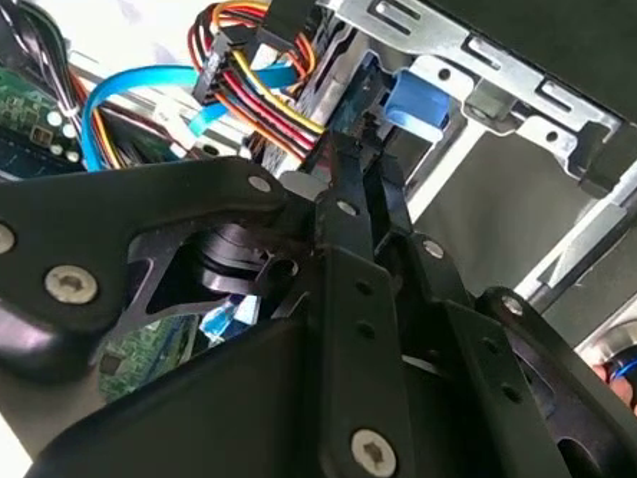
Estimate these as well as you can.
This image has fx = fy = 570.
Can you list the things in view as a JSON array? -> ["black gripper", "multicoloured wires", "blue flat cable", "green circuit board", "silver metal bracket", "blue plastic piece", "screws", "fingertips"]
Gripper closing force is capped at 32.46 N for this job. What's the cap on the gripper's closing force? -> 32.46 N
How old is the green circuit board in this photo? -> The photo doesn't show how old the board is.
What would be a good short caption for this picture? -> Robot gripper reaching into an open computer
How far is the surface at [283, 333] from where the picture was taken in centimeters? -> 8.4
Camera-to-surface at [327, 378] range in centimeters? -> 7.1
